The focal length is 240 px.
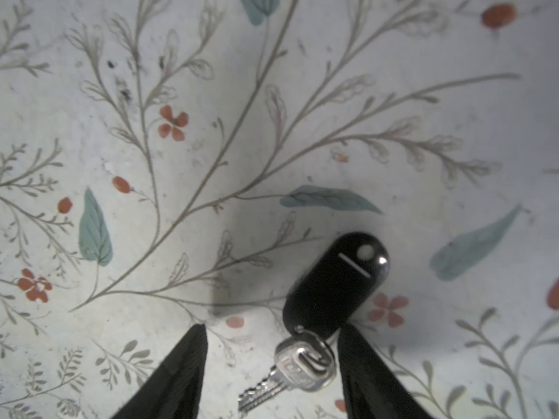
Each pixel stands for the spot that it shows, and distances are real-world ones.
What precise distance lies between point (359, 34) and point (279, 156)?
0.136 ft

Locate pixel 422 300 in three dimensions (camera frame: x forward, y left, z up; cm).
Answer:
(8.8, -5.2, -3.1)

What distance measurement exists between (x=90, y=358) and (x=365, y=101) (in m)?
0.17

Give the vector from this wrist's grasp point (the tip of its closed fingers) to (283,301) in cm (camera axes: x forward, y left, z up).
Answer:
(0.1, -0.5, 1.3)

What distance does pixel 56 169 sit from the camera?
9.5cm

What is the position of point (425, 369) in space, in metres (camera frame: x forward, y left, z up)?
(0.096, -0.058, -0.059)

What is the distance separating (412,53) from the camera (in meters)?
0.07

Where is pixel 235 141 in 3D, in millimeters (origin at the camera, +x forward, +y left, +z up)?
(82, 16, 22)

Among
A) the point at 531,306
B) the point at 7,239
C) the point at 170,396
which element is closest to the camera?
the point at 170,396

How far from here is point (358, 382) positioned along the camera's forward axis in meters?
0.08

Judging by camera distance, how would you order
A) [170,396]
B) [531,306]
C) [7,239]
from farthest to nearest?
[7,239] → [531,306] → [170,396]

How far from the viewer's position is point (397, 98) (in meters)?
0.07

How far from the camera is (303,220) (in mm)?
87

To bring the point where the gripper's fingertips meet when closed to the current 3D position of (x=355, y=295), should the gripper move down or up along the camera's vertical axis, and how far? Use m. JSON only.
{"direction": "up", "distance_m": 0.018}

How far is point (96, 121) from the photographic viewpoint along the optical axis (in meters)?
0.09

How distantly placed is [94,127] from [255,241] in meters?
0.07

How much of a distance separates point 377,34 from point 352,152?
3.2 centimetres

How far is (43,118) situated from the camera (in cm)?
9.0

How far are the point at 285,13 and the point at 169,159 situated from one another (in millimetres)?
60

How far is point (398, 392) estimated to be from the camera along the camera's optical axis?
6.4 cm

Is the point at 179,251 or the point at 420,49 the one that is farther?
the point at 179,251

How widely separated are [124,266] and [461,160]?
13.4cm

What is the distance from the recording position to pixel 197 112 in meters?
0.08

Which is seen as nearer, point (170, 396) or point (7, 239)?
point (170, 396)

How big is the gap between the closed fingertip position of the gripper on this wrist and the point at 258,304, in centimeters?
1.3

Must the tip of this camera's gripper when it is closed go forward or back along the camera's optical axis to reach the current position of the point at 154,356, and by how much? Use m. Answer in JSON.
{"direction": "forward", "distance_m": 0.020}

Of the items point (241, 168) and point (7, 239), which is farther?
point (7, 239)
